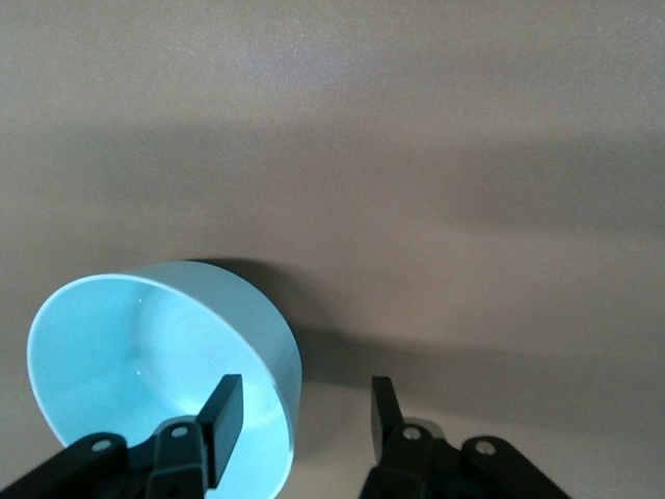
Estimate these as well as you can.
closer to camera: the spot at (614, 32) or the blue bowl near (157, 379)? The spot at (614, 32).
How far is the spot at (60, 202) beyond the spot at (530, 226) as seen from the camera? About 46 mm.
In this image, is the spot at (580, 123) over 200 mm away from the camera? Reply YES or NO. NO.
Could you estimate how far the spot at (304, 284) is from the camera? About 175 mm.
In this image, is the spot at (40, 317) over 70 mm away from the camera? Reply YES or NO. YES.
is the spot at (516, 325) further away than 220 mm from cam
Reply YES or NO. NO.
